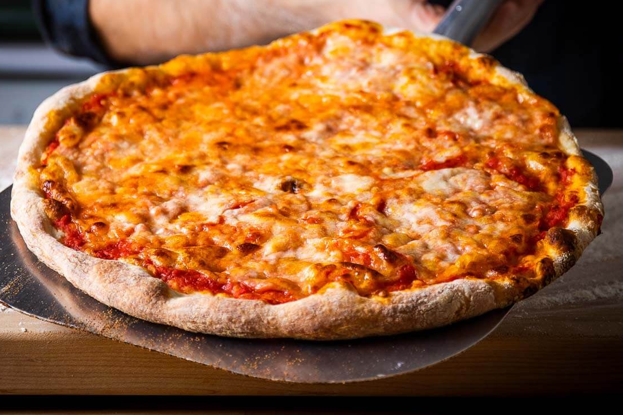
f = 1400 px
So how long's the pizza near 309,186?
311 millimetres
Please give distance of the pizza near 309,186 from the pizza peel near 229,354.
126 millimetres
